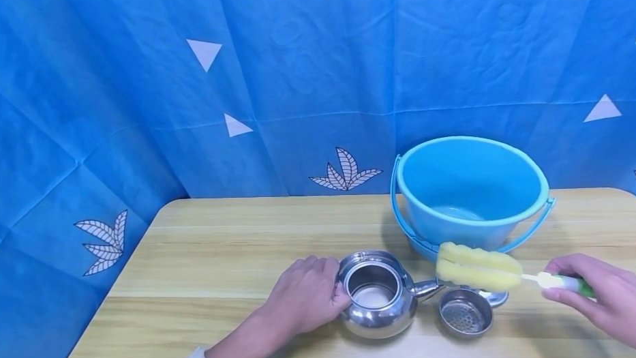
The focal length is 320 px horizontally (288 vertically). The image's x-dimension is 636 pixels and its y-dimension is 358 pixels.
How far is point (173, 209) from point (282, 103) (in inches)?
15.79

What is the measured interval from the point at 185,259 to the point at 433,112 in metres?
0.55

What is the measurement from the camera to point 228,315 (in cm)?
53.6

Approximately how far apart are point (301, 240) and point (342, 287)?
210 mm

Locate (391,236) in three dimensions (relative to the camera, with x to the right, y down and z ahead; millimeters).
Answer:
(142, 123, 607)

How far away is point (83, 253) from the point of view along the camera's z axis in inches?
23.24

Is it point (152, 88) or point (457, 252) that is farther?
point (152, 88)

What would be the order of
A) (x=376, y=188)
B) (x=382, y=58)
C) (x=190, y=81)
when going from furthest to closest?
1. (x=376, y=188)
2. (x=190, y=81)
3. (x=382, y=58)

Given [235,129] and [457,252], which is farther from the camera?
[235,129]

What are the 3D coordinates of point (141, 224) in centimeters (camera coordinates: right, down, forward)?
(-38.3, 11.1, 71.6)

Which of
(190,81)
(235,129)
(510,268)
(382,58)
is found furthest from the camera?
(235,129)

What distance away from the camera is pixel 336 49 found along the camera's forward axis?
48.5 centimetres

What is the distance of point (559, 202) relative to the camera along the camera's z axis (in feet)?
1.93

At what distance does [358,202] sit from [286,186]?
163mm

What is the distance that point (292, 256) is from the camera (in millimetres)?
608

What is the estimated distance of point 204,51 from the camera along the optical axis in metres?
0.51

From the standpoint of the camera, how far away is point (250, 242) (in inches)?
25.55

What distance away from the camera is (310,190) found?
28.19 inches

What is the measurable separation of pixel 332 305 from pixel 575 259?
296 millimetres

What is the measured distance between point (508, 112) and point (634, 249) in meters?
0.34

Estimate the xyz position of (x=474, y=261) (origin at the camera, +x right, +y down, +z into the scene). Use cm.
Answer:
(19.3, 11.3, 38.1)

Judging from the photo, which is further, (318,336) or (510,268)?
(318,336)

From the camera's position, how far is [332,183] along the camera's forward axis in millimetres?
691
